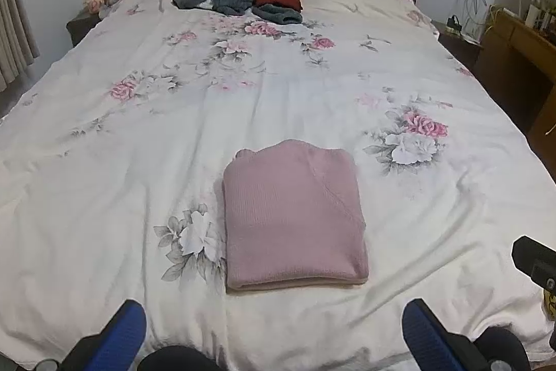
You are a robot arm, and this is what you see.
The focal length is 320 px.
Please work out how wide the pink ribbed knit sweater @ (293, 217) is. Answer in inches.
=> Maybe 9 inches.
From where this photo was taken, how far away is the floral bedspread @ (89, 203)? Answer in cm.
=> It's 51 centimetres away.
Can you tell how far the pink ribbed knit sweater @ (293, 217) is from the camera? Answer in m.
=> Roughly 0.48 metres from the viewpoint.
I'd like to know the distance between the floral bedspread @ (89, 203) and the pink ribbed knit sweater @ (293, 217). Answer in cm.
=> Close to 37 centimetres.
